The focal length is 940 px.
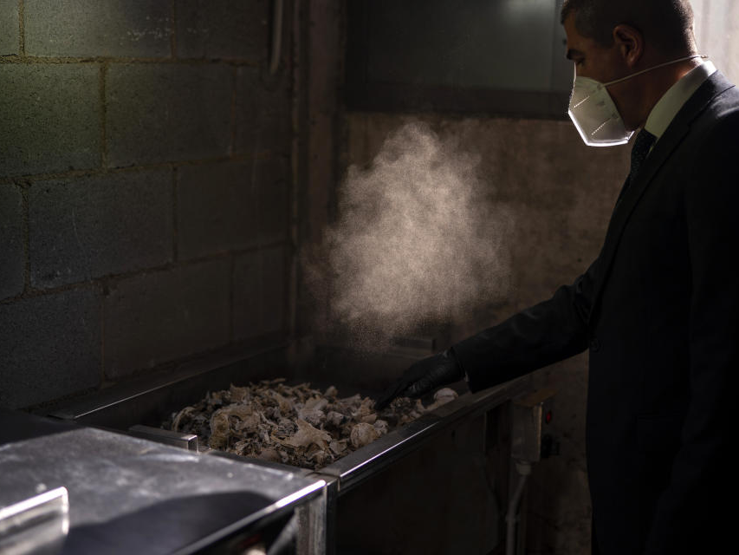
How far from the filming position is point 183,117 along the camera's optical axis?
7.47ft

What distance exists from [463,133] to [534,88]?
22cm

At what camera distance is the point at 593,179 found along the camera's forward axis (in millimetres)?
2362

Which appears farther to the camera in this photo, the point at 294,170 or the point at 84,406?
the point at 294,170

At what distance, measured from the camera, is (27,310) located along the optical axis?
76.0 inches

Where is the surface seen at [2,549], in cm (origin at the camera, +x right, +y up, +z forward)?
(-38, -28, 98)

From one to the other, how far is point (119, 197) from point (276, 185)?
0.59 m

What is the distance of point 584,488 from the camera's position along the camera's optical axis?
8.11ft

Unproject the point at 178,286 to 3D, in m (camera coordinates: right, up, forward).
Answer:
(-0.47, -0.02, 2.32)

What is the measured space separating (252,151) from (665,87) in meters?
1.32

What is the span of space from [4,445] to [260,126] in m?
1.38

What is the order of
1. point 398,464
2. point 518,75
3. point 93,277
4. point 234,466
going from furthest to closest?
point 518,75
point 93,277
point 398,464
point 234,466

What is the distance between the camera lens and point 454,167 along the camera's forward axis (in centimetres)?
250

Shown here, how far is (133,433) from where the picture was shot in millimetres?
1791

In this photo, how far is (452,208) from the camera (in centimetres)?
250

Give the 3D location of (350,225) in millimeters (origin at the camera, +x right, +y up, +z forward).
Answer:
(-53, 145, 2640)

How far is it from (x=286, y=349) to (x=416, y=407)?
1.44 feet

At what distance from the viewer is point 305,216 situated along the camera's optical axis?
2696 millimetres

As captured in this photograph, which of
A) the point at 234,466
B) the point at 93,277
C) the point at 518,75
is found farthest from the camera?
the point at 518,75

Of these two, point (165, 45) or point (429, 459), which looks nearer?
point (429, 459)

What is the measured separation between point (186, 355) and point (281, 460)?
589 millimetres

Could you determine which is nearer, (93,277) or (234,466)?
(234,466)

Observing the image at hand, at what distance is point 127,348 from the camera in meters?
2.18
